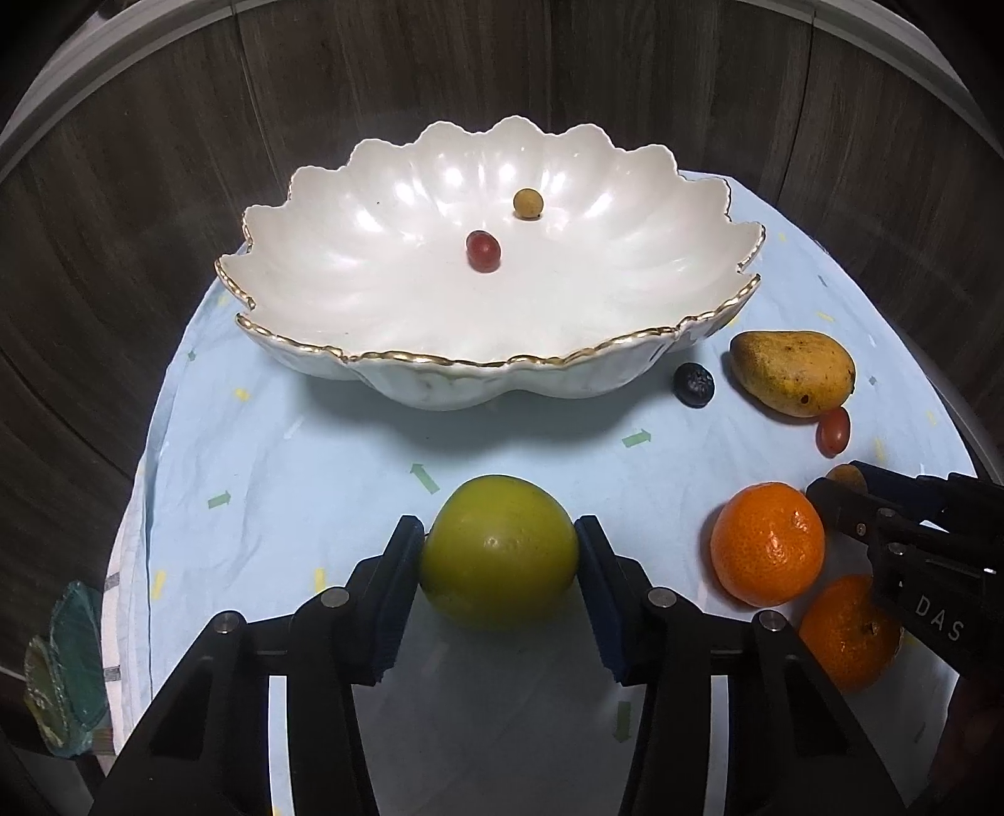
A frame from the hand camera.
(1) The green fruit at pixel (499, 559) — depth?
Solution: Roughly 8.9 centimetres.
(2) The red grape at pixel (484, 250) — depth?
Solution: Roughly 20.4 centimetres.
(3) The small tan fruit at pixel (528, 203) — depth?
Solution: Roughly 23.6 centimetres.
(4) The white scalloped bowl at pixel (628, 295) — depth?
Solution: Roughly 19.6 centimetres.
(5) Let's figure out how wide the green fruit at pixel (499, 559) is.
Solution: About 4.0 centimetres.
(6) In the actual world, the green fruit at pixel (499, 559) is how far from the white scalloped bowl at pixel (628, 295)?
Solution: approx 16.5 centimetres
